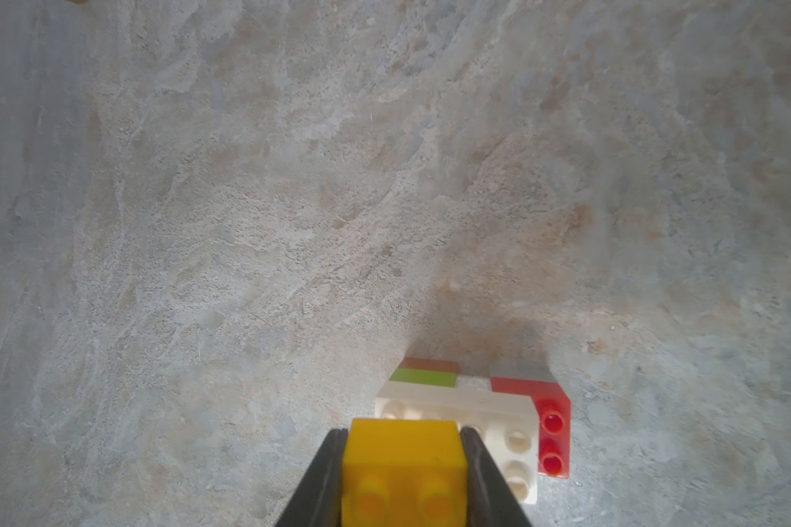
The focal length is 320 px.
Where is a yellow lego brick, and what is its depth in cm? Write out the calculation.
Position in the image: (402, 463)
Endpoints: (342, 472), (467, 472)
Size in the image = 467 − 342 = 125 px
True size ≈ 2.9 cm
Depth = focal length × true size / size in the image = 320 × 2.9 / 125 = 7.4 cm
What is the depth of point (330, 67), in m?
0.201
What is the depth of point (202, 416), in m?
0.226
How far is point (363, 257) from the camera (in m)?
0.196
